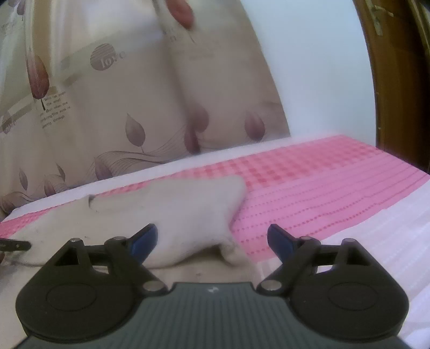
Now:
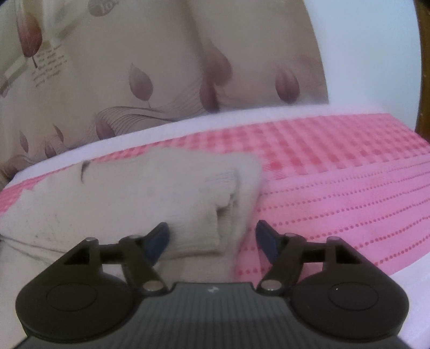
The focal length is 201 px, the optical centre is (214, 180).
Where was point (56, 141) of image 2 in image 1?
[57, 180]
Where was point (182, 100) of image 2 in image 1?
[170, 145]
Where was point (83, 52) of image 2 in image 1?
[86, 100]
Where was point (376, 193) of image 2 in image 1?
[323, 190]
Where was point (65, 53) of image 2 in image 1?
[69, 100]
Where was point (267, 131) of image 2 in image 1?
[240, 163]
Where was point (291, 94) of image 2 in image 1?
[258, 133]
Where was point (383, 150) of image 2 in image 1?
[332, 162]
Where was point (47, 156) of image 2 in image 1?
[46, 195]
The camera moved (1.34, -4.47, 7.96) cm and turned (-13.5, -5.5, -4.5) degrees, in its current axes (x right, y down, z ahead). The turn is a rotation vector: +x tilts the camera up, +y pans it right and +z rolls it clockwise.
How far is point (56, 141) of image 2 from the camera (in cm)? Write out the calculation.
Same point in image 1: (57, 180)
Lens distortion: too large to triangulate
Depth by eye ≈ 44.8 cm
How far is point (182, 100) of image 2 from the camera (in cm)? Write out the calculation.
Same point in image 1: (170, 145)
Lens distortion: too large to triangulate
Depth by eye ≈ 39.8 cm
